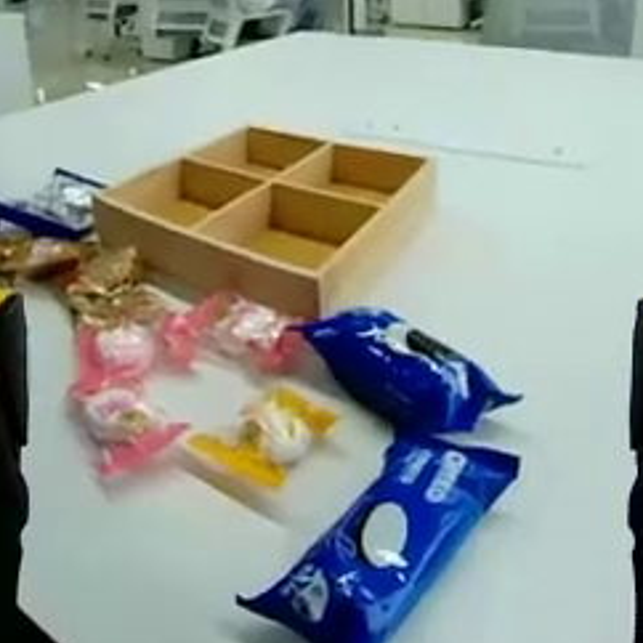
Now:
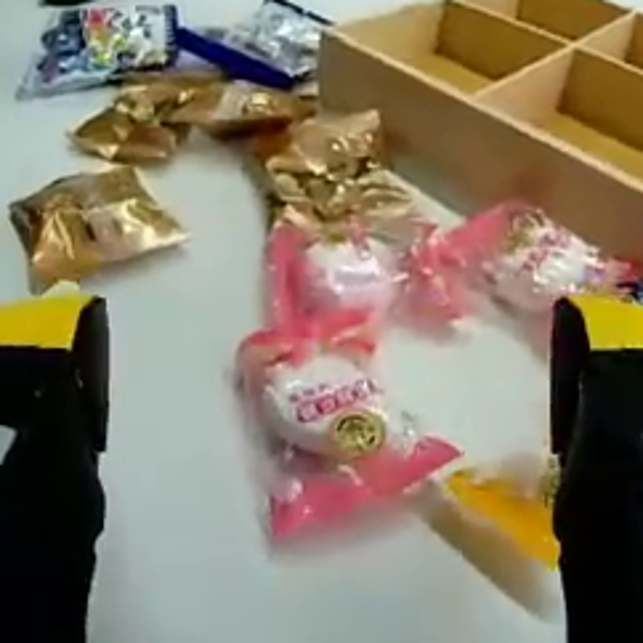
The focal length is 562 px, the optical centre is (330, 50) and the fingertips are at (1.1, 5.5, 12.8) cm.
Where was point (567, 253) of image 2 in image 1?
[254, 316]
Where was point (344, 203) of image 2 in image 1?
[118, 307]
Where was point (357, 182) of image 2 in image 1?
[125, 294]
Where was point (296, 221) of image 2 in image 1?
[89, 322]
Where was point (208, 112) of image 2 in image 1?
[25, 261]
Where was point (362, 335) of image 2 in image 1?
[134, 375]
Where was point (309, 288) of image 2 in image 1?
[100, 355]
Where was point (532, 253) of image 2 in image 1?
[232, 319]
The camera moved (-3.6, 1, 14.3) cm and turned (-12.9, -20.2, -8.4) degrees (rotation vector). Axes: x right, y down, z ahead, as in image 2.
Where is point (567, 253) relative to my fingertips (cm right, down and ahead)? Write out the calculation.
In image 1: (254, 316)
Lens distortion: too large to triangulate
Estimated depth ≈ 18.1 cm
Right of the camera ≈ 8.6 cm
Down from the camera ≈ 7.4 cm
Offset = (right, down, depth) − fingertips = (8.6, 7.4, 18.1) − (1.1, 5.5, 12.8) = (7.5, 1.9, 5.3) cm
If I closed now, would that point be between the fingertips? no
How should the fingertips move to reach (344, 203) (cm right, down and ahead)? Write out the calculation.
In image 1: (118, 307)
Lens distortion: too large to triangulate
Estimated depth ≈ 22.9 cm
Right of the camera ≈ 0.6 cm
Down from the camera ≈ 6.4 cm
Offset = (right, down, depth) − fingertips = (0.6, 6.4, 22.9) − (1.1, 5.5, 12.8) = (-0.5, 0.9, 10.1) cm
If I closed now, would that point be between the fingertips? no
